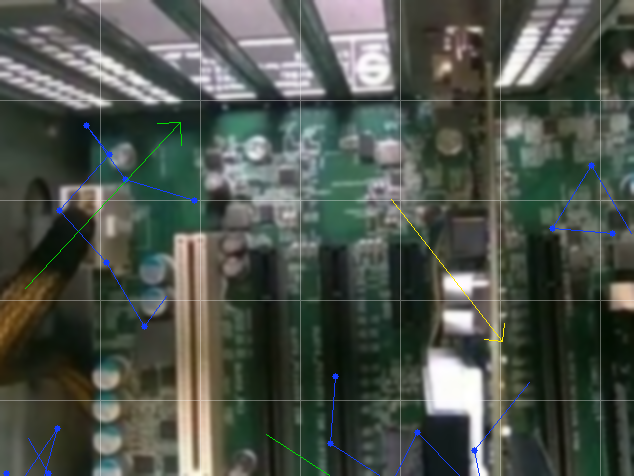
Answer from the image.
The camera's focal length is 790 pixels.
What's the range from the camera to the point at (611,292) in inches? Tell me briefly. 8.3 inches.
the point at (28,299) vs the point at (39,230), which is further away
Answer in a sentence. The point at (39,230) is more distant.
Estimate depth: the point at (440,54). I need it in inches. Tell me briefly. Around 7.0 inches.
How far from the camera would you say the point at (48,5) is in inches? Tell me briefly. Approximately 5.4 inches.
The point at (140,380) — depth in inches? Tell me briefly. Depth: 9.6 inches.
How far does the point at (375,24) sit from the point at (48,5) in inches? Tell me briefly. 2.6 inches or so.
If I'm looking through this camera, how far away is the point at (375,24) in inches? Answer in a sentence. The point at (375,24) sits about 6.5 inches away.
